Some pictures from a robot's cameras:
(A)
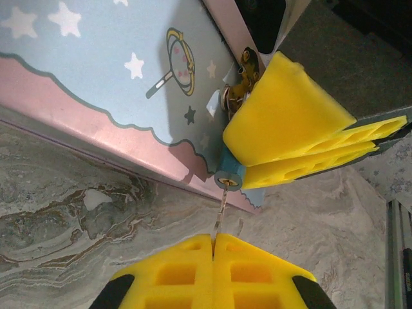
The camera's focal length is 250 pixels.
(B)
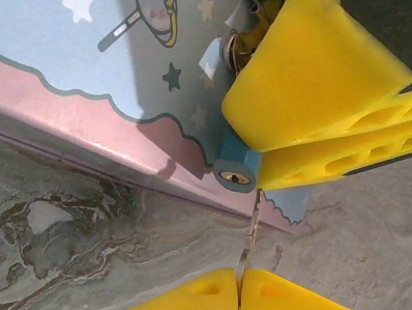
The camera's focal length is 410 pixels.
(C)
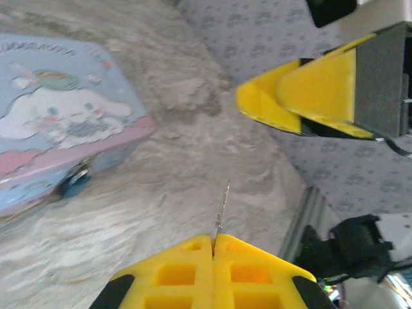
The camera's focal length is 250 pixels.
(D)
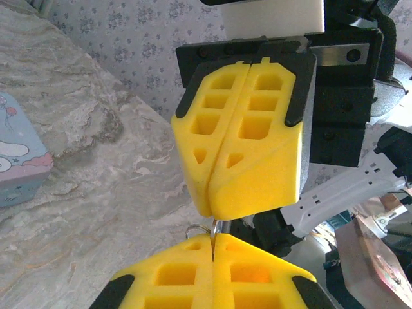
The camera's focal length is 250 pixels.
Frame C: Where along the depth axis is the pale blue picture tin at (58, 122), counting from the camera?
0.207 metres
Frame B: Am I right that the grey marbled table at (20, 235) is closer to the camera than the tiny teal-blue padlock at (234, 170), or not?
no
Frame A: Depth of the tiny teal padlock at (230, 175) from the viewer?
0.092 metres
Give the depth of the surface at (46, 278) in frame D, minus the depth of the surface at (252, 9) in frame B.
0.168 metres
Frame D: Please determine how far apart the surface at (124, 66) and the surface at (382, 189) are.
0.689 metres
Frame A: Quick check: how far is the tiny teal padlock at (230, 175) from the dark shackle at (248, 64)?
0.056 metres
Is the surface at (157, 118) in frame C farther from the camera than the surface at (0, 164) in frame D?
yes
